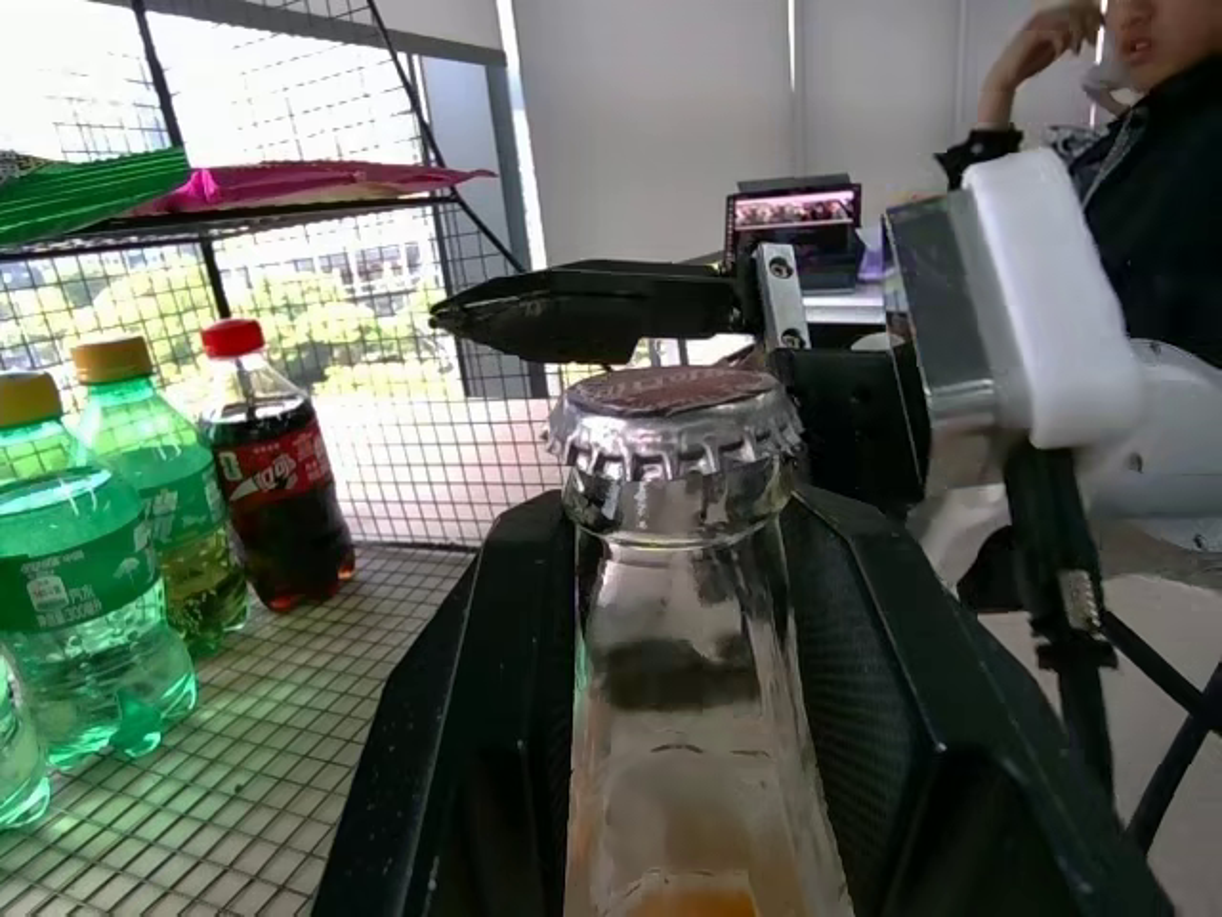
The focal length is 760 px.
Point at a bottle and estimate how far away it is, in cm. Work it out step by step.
Position in the image: (128, 430)
Edge pixels: (93, 341), (235, 629)
Size in the image = sqrt((235 - 93)**2 + (629 - 341)**2) = 321 px
Actual size ~ 15.8 cm
Distance = focal length * actual size / size in the image = 760 * 15.8 / 321 = 37.4 cm
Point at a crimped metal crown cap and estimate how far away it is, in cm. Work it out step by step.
Position in the image: (631, 425)
Edge pixels: (550, 424), (799, 424)
Size in the image = 799 - 550 = 249 px
Actual size ~ 2.9 cm
Distance = focal length * actual size / size in the image = 760 * 2.9 / 249 = 8.9 cm
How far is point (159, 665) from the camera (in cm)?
31.6
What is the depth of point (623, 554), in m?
0.086
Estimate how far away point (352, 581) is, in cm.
44.4
